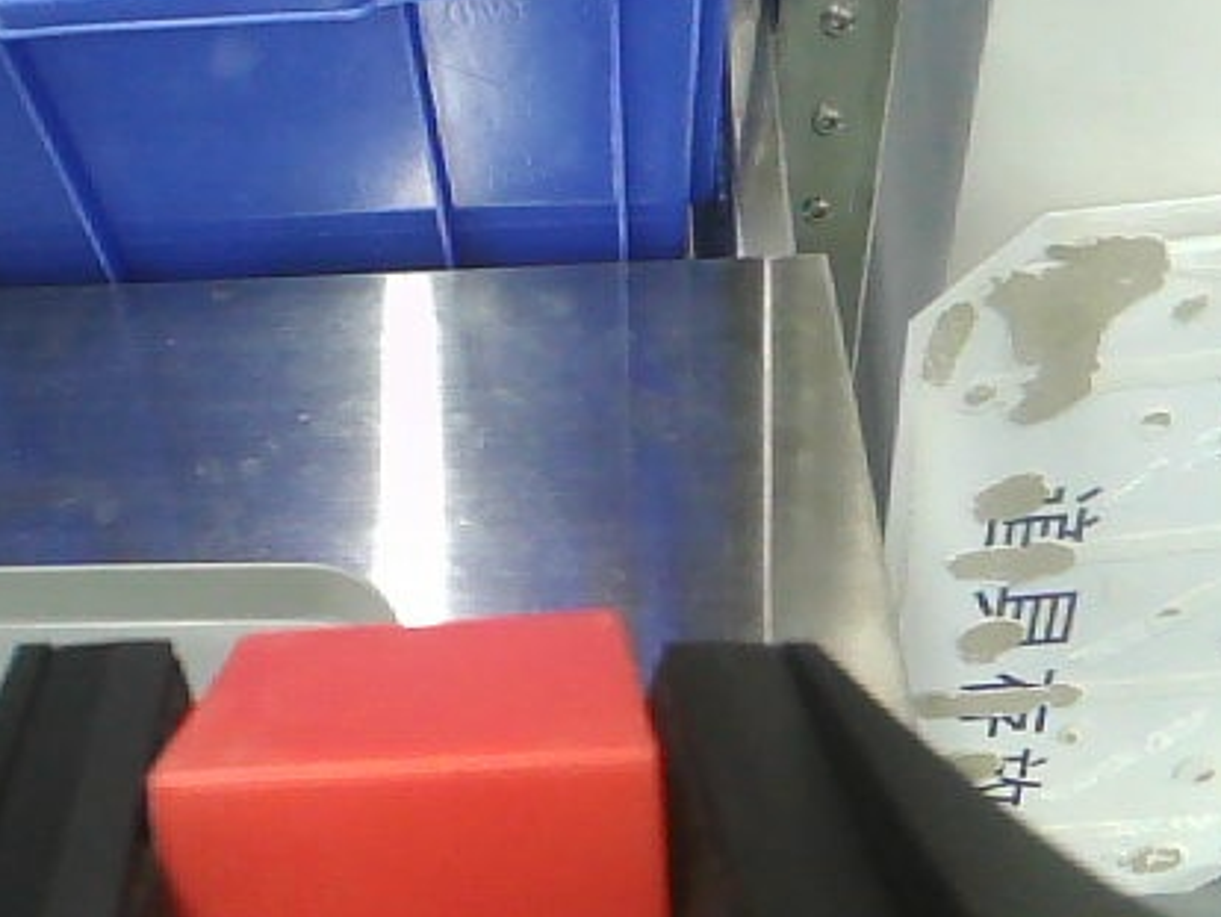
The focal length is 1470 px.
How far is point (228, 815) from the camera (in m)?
0.10
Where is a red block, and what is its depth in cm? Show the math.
Location: (408, 821)
Endpoints: (173, 887), (662, 858)
Apparent size = √((662 - 173)² + (887 - 858)²) = 490 px
True size ≈ 3.2 cm
Distance = focal length × true size / apparent size = 1470 × 3.2 / 490 = 9.6 cm
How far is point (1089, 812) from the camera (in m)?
1.14
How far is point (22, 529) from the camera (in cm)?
48.5
